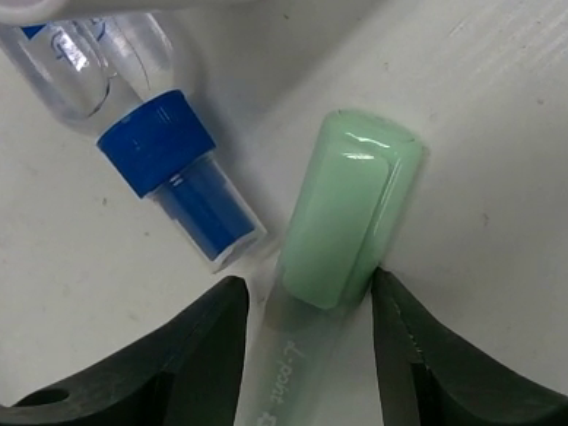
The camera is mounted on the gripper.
Query: dist point (373, 257) to point (263, 331) in cm? Roughly is fine. Answer in a sentence.
Result: The real-world distance between point (373, 257) and point (263, 331) is approximately 4 cm.
Query: Between point (324, 188) and point (491, 149), how far is it in cm? Roughly is fine. Answer in a sentence.
Result: The distance separating point (491, 149) and point (324, 188) is roughly 4 cm.
Query: How far into the scene is point (81, 161), counting from the camera in cm? Roughly is fine. Answer in a sentence.
Result: The distance from the camera to point (81, 161) is 16 cm.
Query: Pick the nearer of point (373, 257) and point (100, 156). Answer in a sentence.
Result: In the depth comparison of point (373, 257) and point (100, 156), the closer one is point (373, 257).
Query: What's the depth of point (324, 188) in this frame in cm? Roughly is fine. Answer in a sentence.
Result: From where the picture was taken, point (324, 188) is about 13 cm away.
Query: How far away does point (333, 244) sit from the point where this was shot in cm? Roughly is fine. Answer in a sentence.
Result: Seen from the camera, point (333, 244) lies at a depth of 13 cm.
Query: Hey, which is nearer the camera, point (263, 331) or point (491, 149)? Answer in a sentence.
Result: Of point (491, 149) and point (263, 331), the one nearer the lens is point (491, 149).
